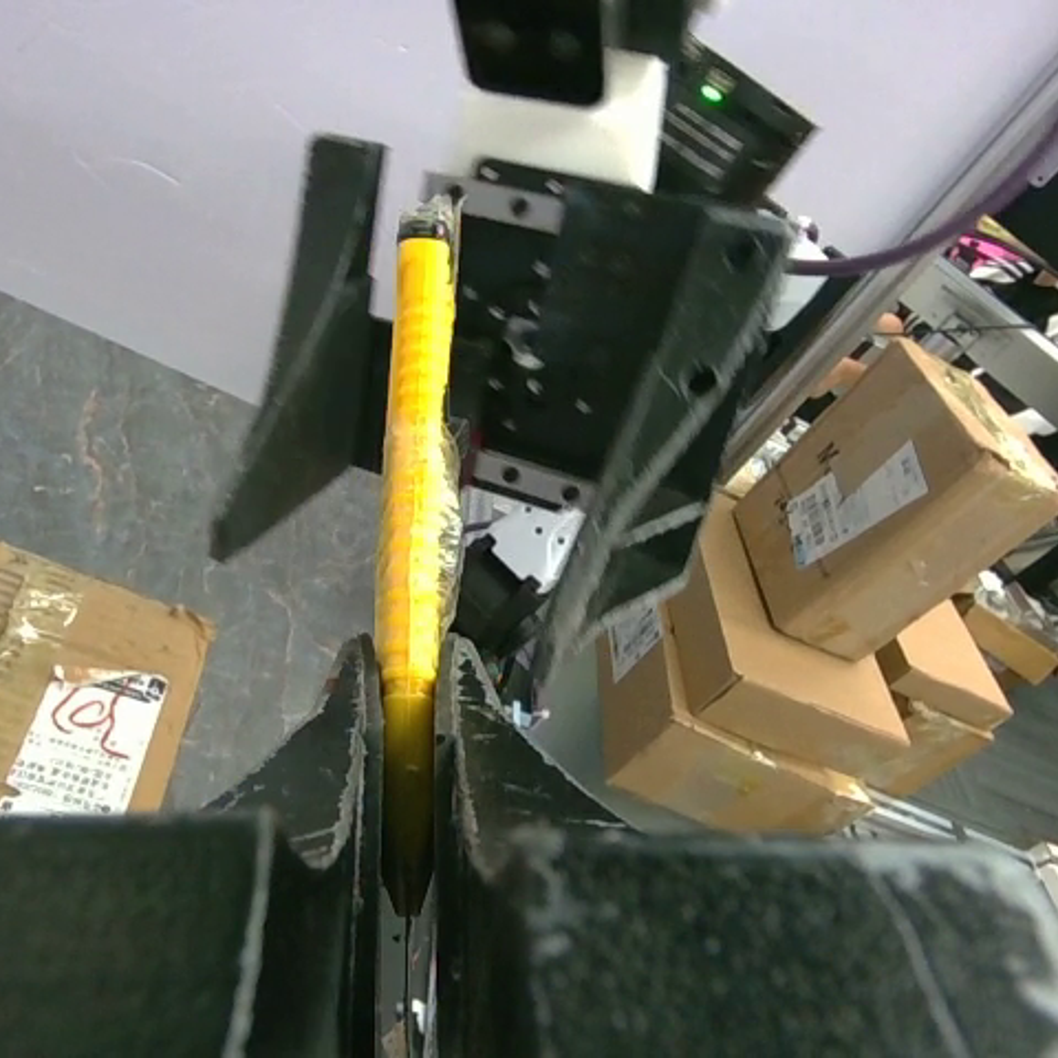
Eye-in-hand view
The box at column 911, row 486 has a width of 24 centimetres.
Of the two, the label at column 93, row 726 and the box at column 911, row 486, the one nearest the camera is the label.
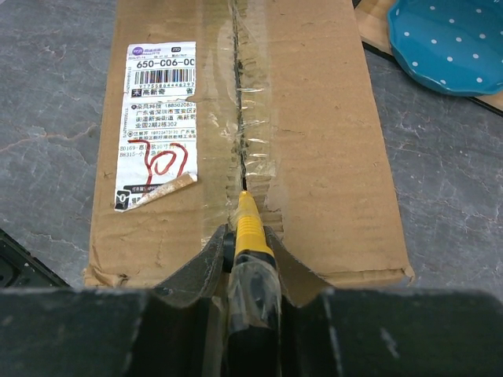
The label has a width of 5 centimetres.
Of the two, the blue dotted plate and the box, the one nearest the camera is the box.
